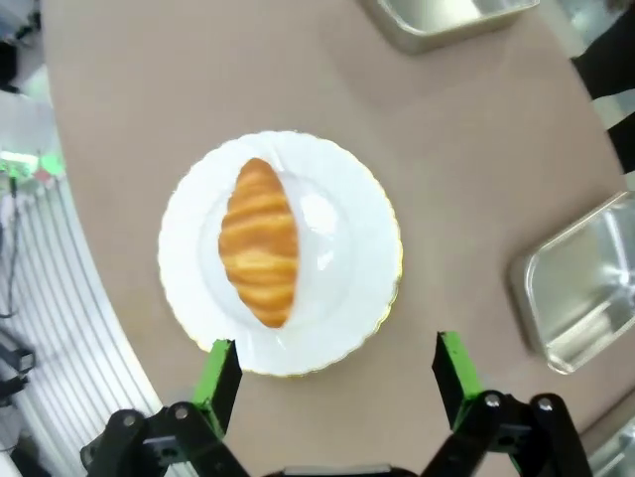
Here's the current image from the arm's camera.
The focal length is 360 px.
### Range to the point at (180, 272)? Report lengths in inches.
12.8 inches

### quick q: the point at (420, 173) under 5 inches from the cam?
no

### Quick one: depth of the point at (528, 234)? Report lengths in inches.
12.5 inches

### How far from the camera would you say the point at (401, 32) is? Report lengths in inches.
11.1 inches

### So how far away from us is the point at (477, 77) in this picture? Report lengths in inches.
12.4 inches

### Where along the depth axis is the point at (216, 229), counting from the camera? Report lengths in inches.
12.9 inches

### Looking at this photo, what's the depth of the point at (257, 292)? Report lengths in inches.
11.5 inches

